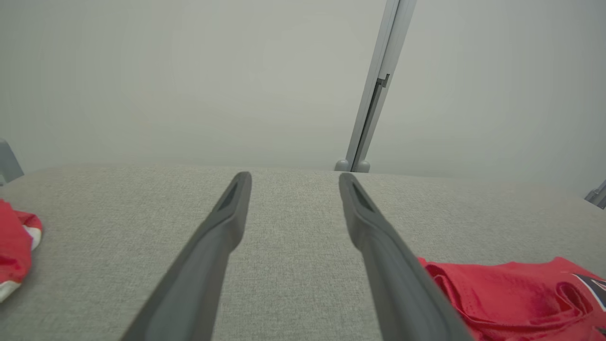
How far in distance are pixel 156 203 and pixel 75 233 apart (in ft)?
0.261

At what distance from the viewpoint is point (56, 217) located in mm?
245

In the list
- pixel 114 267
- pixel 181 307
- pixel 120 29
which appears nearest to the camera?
pixel 181 307

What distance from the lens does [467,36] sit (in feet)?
1.862

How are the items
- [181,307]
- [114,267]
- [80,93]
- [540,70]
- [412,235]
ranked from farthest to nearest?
1. [540,70]
2. [80,93]
3. [412,235]
4. [114,267]
5. [181,307]

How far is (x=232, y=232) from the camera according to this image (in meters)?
0.078

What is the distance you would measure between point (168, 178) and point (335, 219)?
248mm

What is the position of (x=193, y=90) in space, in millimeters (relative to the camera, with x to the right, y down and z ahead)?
(-274, -186, 581)

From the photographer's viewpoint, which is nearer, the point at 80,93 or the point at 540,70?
the point at 80,93

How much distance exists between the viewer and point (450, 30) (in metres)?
0.559

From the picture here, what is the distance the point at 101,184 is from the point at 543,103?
110.1 centimetres

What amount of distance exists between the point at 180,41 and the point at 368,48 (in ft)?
1.471

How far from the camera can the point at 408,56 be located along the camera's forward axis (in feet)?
1.920

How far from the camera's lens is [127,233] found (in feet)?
0.779

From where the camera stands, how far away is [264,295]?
197mm

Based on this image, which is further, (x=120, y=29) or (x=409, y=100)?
(x=409, y=100)

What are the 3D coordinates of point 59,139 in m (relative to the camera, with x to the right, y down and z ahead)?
(-0.674, -0.066, 0.612)

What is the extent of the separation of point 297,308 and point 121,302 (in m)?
0.141

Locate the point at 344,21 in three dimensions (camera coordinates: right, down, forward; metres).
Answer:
(0.100, -0.333, 0.533)

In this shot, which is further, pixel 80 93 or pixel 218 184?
pixel 80 93

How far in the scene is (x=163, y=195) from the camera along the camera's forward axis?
29.8 cm

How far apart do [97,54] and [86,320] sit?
0.608m

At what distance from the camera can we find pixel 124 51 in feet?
1.718
